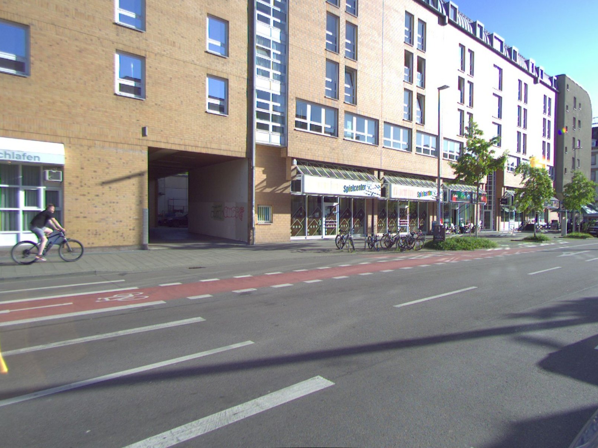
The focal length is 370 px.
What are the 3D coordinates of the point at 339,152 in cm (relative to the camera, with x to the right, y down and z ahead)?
(257, -433, 2301)

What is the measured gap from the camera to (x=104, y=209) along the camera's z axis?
15.3 meters

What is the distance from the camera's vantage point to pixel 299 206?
73.6 ft

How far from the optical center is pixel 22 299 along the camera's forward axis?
24.0 feet

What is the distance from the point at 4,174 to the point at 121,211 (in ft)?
12.8

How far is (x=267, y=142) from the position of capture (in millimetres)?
20114

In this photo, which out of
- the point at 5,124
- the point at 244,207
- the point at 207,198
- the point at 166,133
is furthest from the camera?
the point at 207,198

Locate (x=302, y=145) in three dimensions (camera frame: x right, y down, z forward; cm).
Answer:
(26, -436, 2126)

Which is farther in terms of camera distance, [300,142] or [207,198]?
[207,198]

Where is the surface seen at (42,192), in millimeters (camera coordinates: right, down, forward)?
(-9483, -1149, 14207)

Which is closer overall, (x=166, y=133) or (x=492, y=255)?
(x=492, y=255)

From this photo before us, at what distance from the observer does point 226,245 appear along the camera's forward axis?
710 inches

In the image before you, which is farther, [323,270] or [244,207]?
[244,207]

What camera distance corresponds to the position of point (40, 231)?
11.8m

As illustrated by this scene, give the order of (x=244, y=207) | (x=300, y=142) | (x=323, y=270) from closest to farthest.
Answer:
(x=323, y=270)
(x=244, y=207)
(x=300, y=142)

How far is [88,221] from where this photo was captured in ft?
49.0

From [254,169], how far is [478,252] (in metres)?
11.6

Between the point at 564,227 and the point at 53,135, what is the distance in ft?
133

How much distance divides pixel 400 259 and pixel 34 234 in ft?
39.6

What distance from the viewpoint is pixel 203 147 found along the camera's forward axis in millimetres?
17686

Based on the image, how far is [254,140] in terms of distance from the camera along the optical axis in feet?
63.1

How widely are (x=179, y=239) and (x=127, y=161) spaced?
17.1 ft

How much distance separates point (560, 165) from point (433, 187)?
30.5 metres
